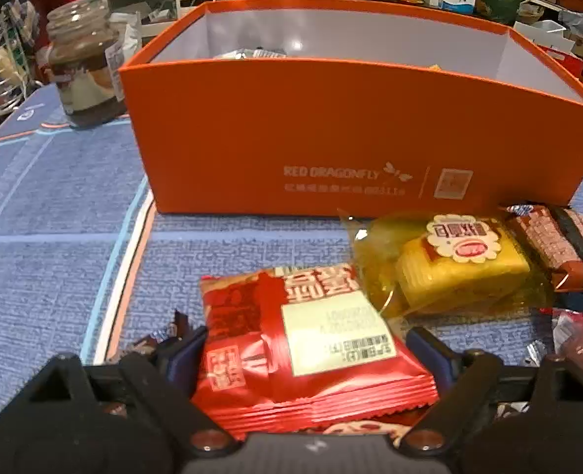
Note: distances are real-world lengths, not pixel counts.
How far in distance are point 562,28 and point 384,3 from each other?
4.863 feet

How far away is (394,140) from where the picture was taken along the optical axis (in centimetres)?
17.9

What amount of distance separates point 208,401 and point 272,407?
0.071ft

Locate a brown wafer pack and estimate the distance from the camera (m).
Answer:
(568, 246), 0.150 m

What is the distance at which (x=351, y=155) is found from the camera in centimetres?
18.8

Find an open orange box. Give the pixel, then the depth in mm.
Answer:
(357,137), 180 mm

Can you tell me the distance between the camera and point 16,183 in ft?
0.883

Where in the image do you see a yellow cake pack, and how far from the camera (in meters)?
(450,261), 0.159 meters

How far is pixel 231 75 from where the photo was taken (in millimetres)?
158

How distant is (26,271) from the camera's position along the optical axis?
0.668 feet

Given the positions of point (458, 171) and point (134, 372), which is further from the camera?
point (458, 171)

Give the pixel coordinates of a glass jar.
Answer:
(83, 63)

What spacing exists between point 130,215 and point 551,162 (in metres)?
0.272

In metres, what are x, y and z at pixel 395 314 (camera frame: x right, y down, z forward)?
(0.049, 0.037, 0.166)

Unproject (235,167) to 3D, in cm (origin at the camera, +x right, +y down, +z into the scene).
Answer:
(-3.1, -3.8, 20.0)

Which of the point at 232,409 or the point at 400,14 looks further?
the point at 400,14

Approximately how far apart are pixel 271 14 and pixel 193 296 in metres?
0.241

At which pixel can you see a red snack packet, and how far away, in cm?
[302,340], 12.1 cm

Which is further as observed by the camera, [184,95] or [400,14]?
[400,14]

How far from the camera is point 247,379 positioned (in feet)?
0.376

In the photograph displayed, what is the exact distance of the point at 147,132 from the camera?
184 millimetres

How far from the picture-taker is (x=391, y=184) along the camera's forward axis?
0.660ft
